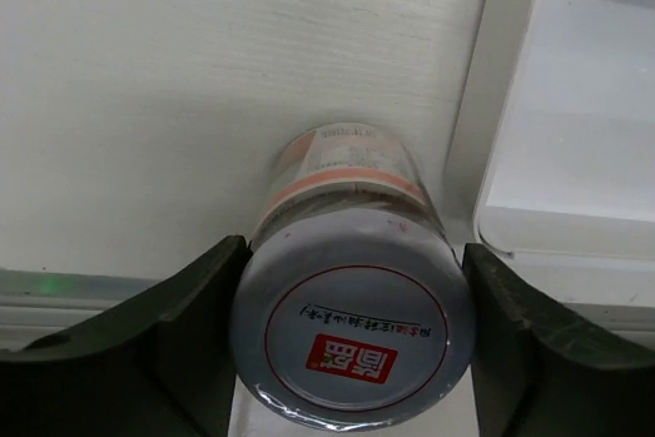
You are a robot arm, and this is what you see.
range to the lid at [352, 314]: 12 cm
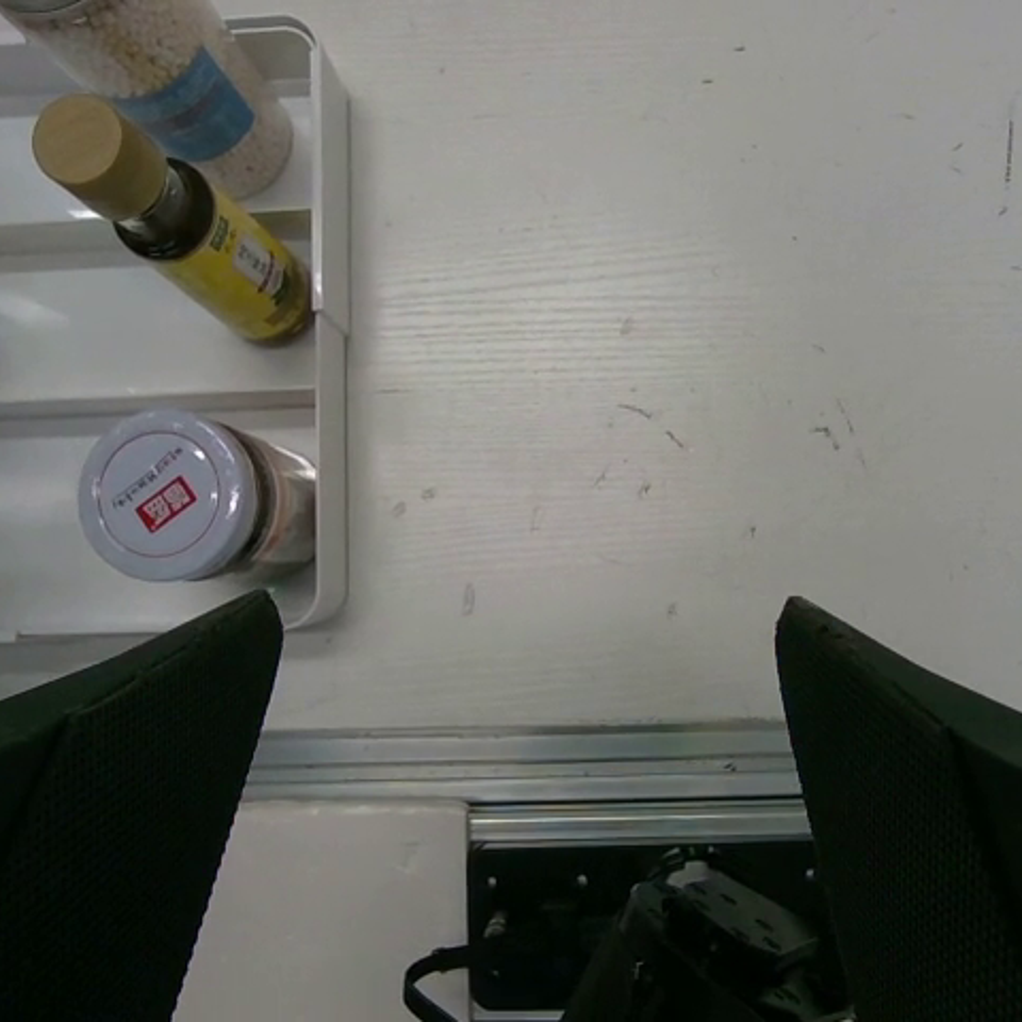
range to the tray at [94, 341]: 39 cm
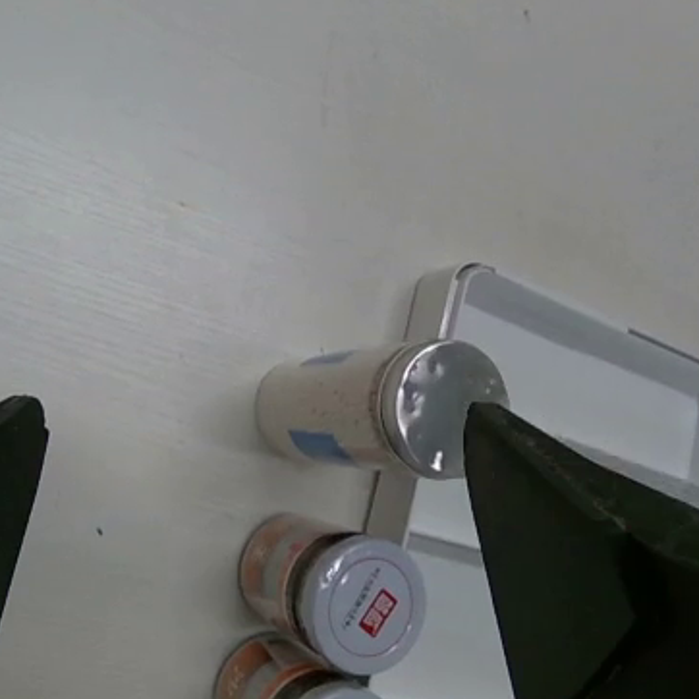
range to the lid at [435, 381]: 31 cm
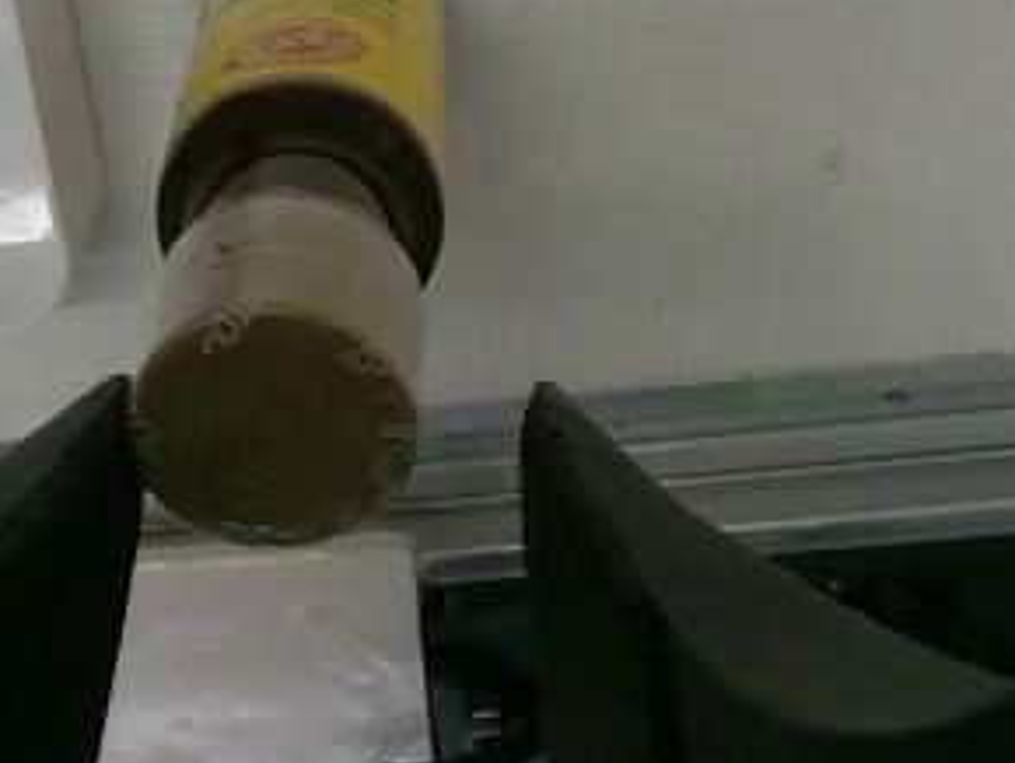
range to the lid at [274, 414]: 13 cm
